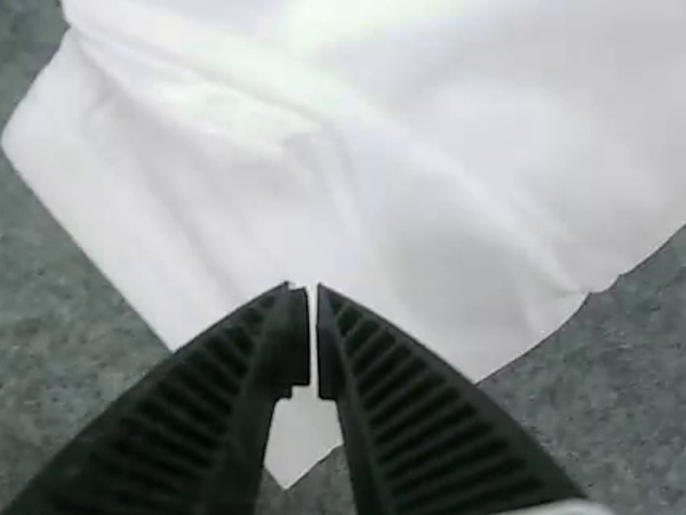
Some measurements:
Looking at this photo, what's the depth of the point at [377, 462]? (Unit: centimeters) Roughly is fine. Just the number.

9

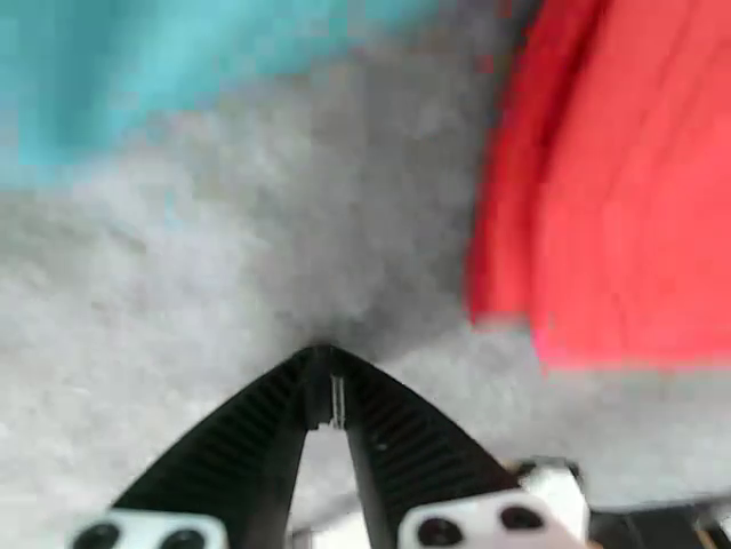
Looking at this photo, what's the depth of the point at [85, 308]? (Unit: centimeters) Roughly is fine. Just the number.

11

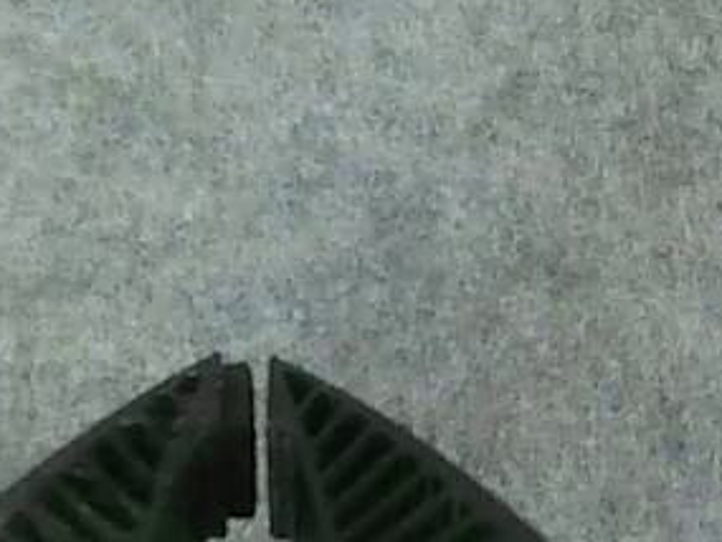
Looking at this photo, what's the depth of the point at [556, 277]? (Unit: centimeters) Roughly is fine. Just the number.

18

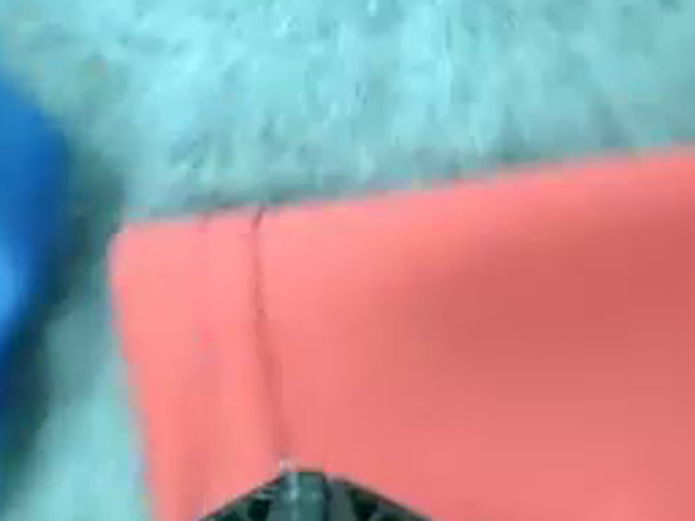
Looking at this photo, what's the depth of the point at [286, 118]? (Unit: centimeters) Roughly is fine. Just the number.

16

